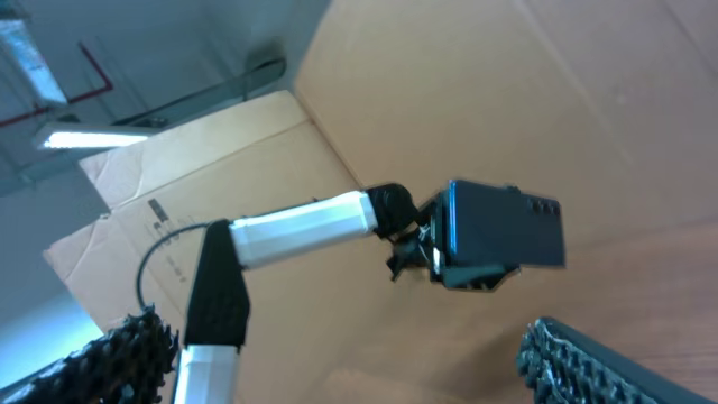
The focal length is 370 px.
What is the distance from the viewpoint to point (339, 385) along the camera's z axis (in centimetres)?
89.0

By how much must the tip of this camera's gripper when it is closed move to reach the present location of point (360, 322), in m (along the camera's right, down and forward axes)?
(0.015, 0.336, 1.010)

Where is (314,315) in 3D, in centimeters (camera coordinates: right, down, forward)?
(-12.0, 33.5, 105.6)

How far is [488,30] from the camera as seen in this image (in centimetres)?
62.9

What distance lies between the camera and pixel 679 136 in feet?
1.670

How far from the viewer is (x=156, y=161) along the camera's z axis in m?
1.008

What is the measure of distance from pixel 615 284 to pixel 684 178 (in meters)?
0.183

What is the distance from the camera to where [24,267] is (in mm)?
2512

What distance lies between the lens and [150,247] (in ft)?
3.076

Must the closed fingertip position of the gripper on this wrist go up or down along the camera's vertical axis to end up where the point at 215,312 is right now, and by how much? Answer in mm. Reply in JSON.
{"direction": "down", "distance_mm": 81}

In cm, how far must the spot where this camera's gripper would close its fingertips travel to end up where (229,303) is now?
32.3

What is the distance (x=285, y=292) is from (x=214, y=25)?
251.0 cm

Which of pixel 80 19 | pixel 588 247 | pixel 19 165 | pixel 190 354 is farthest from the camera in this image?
pixel 19 165

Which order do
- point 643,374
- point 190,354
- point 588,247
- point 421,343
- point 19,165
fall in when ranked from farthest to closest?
point 19,165, point 421,343, point 588,247, point 190,354, point 643,374

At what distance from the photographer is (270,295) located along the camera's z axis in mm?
1021

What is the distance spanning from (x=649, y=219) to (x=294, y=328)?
847 millimetres

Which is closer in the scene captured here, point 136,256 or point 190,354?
point 190,354

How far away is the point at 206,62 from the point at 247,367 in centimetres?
269.5

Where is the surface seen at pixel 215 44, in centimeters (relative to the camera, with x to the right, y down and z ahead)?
(-110.6, -123.4, 286.2)

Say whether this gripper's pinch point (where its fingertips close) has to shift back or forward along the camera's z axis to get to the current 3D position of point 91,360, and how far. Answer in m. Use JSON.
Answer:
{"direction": "back", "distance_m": 0.028}

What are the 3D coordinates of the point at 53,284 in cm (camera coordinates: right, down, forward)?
(-213.2, 59.2, 254.0)

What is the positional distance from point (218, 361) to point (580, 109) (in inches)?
24.79

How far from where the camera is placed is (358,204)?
1.537 feet

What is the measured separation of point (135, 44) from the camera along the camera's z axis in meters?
2.552

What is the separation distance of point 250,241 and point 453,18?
1.780 feet

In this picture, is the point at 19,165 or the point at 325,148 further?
the point at 19,165

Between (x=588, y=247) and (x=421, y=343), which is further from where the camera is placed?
(x=421, y=343)
